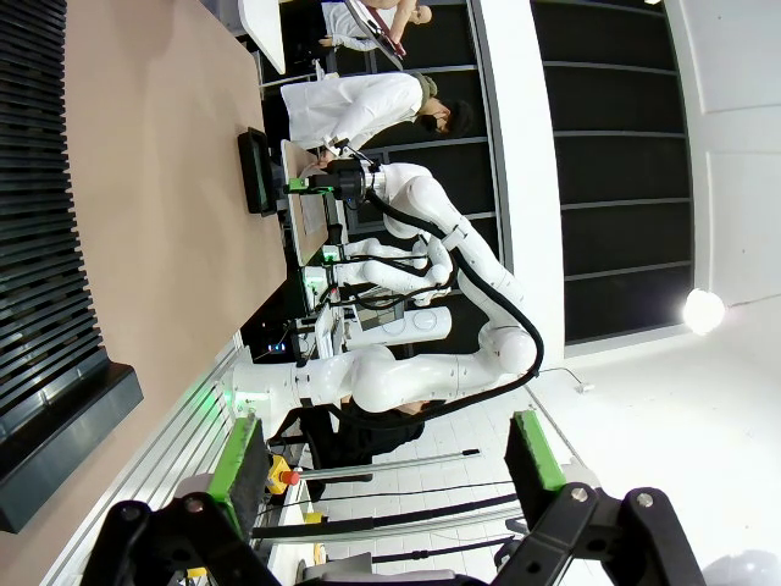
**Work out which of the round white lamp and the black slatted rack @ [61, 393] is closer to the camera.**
black slatted rack

